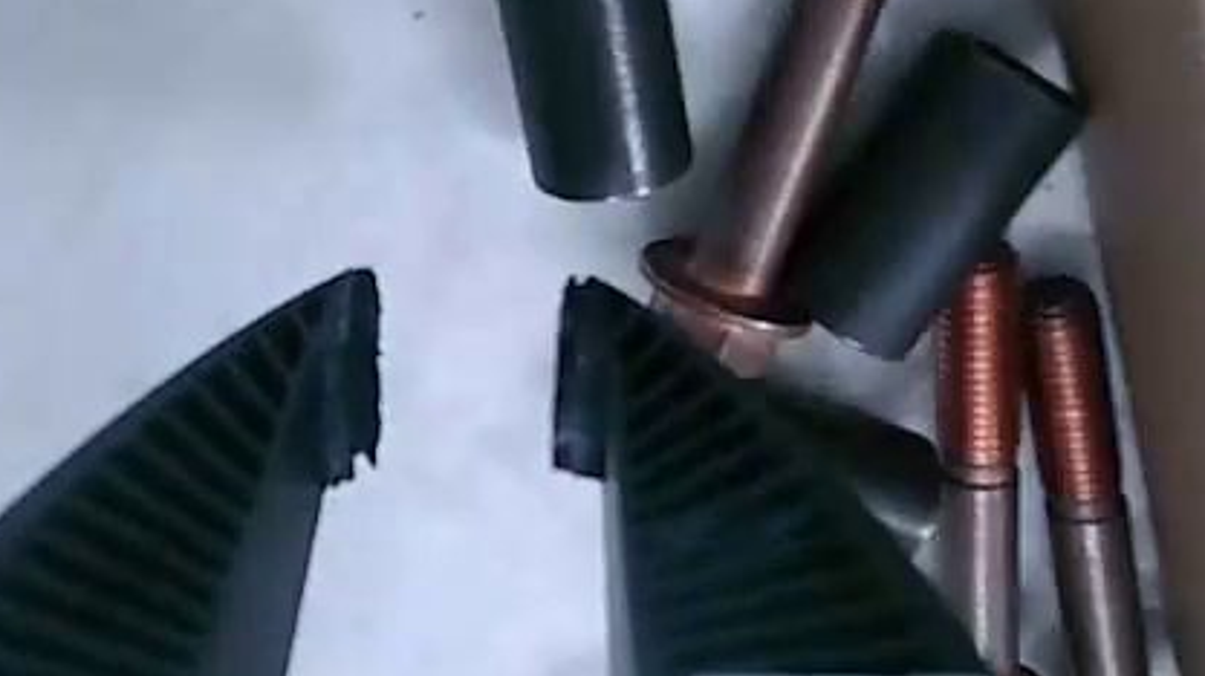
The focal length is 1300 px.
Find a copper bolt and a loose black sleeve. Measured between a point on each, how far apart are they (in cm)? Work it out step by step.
Copper bolt: at (813, 41), depth ≈ 14.4 cm
Loose black sleeve: at (582, 24), depth ≈ 13.5 cm
Offset in the image plane ≈ 2.6 cm
Depth offset = 14.4 − 13.5 = 0.9 cm
Straight-line distance = √(offset in the image plane² + depth offset²) = √(2.6² + 0.9²) = 2.8 cm
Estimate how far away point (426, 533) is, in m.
0.169
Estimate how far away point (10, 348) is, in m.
0.158
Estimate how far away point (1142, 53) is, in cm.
12.4
